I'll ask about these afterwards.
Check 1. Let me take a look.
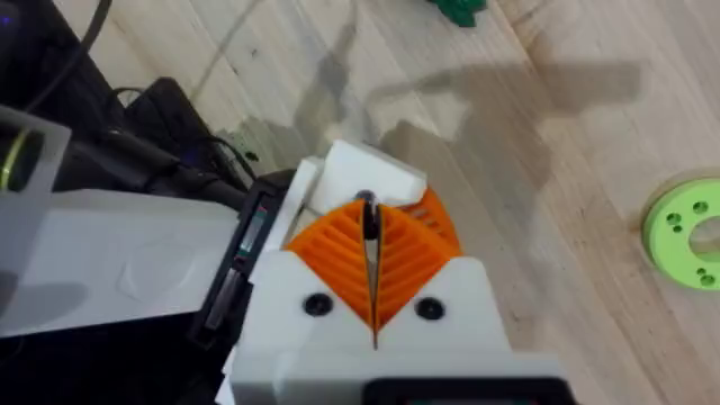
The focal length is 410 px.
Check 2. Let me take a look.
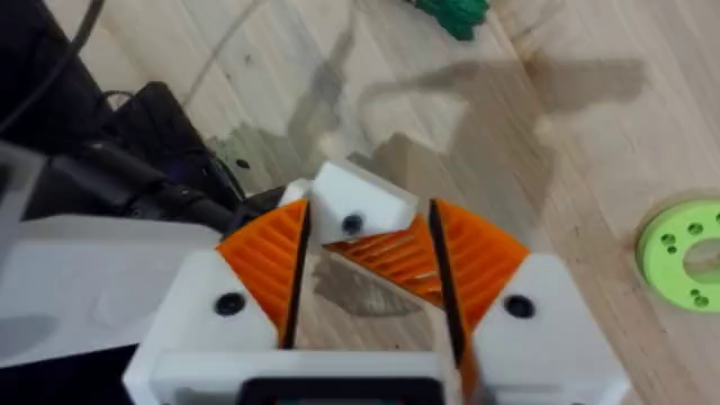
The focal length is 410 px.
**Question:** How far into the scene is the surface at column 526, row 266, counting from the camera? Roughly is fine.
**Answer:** ~13cm

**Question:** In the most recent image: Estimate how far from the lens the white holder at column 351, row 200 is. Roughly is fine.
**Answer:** ~19cm

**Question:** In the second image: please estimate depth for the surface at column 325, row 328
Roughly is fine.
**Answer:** ~42cm

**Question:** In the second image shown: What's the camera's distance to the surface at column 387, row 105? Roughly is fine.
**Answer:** ~36cm

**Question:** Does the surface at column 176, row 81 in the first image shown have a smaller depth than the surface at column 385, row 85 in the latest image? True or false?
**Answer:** False

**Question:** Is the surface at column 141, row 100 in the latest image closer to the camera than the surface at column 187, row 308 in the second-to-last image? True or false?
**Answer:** False

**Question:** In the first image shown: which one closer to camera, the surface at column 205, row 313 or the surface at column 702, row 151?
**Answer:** The surface at column 205, row 313

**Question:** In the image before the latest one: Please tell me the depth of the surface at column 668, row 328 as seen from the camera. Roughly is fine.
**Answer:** ~36cm

